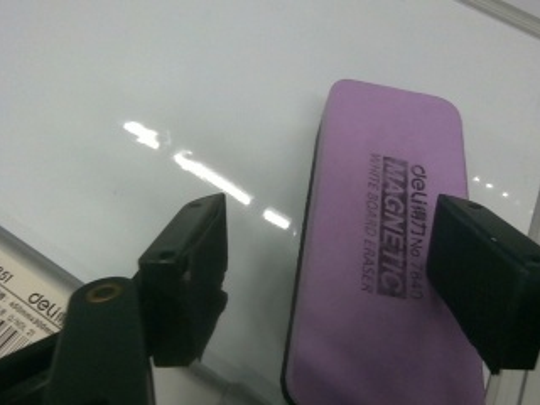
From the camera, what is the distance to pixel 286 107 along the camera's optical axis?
0.17 metres

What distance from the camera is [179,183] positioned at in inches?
5.72

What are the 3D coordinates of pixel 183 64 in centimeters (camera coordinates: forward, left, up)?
(17.1, 4.0, 6.3)

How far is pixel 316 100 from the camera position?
0.550 feet

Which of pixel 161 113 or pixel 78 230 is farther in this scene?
pixel 161 113

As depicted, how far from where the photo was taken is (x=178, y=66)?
0.17 meters

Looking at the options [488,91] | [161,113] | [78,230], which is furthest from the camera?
[488,91]

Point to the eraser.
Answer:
(392, 253)

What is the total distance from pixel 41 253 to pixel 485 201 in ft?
0.57

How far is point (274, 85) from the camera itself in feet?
0.56

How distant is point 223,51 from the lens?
17.6 centimetres

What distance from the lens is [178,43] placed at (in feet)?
0.58

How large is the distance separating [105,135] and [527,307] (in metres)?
0.15

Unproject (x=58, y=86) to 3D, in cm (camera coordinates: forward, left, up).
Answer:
(16.1, 9.0, 4.9)

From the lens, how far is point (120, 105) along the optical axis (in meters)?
0.16

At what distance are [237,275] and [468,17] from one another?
7.69 inches

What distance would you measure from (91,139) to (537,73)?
223mm

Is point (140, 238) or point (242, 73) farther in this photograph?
point (242, 73)
